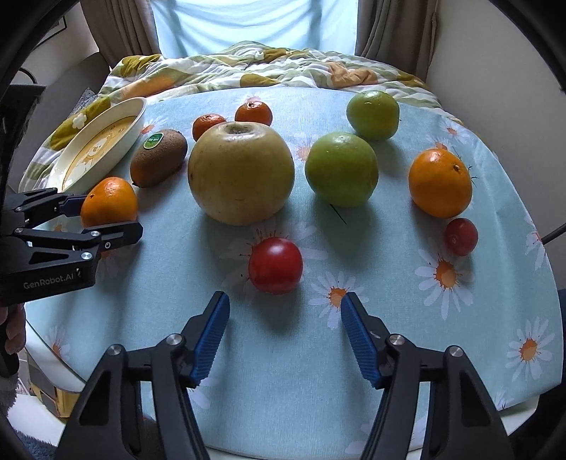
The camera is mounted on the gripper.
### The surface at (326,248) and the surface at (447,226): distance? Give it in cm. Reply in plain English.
Between the surface at (326,248) and the surface at (447,226), the distance is 10.3 centimeters.

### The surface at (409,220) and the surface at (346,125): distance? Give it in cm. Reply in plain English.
Between the surface at (409,220) and the surface at (346,125), the distance is 12.7 centimeters.

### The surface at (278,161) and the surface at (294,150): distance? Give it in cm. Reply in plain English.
Between the surface at (278,161) and the surface at (294,150), the distance is 8.0 centimeters.

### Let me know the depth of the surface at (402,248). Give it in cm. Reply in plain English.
From where the picture was taken, the surface at (402,248) is about 14.3 centimeters away.

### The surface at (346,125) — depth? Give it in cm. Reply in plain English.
Seen from the camera, the surface at (346,125) lies at a depth of 20.8 centimeters.

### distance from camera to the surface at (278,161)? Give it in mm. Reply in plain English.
Looking through the camera, the surface at (278,161) is about 120 millimeters away.

